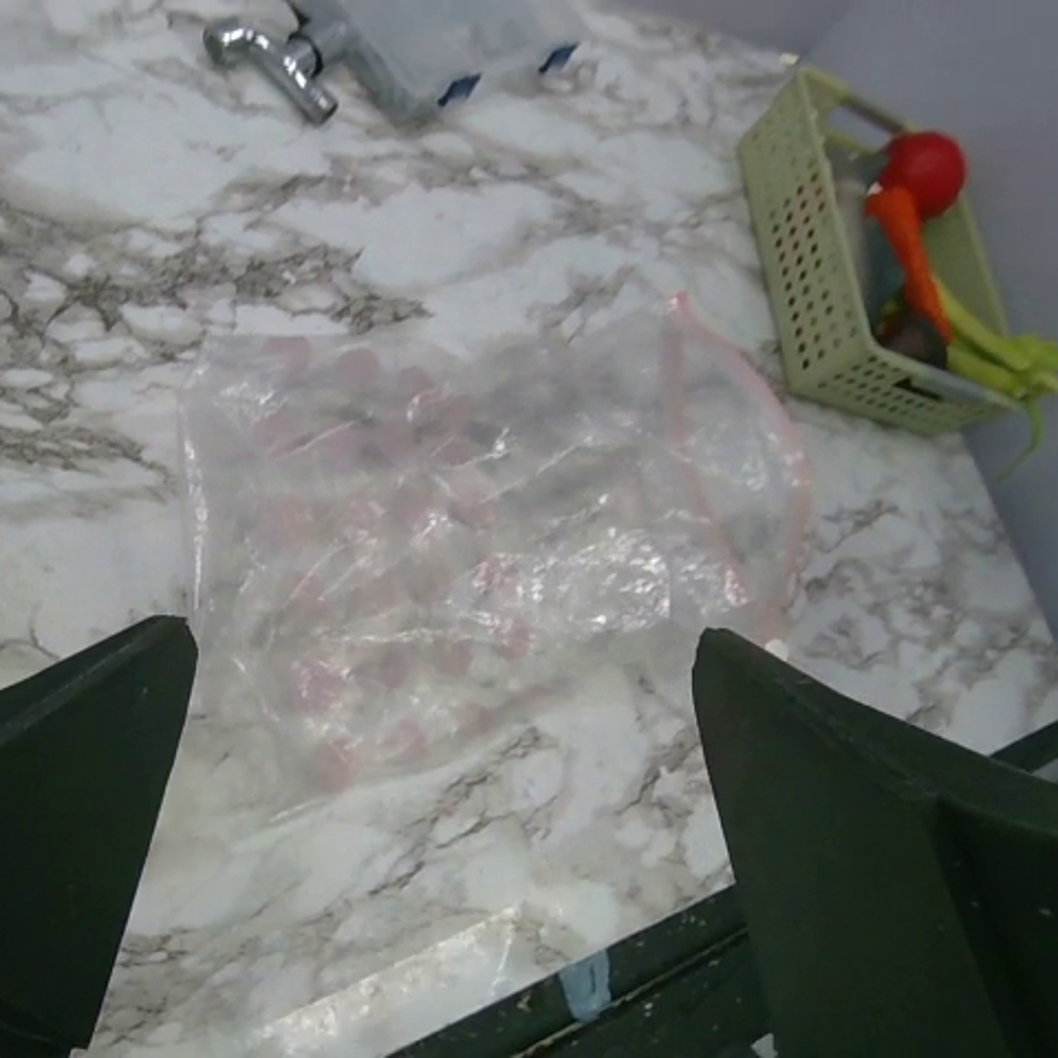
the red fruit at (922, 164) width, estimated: 7.7 centimetres
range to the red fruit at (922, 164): 75.8 centimetres
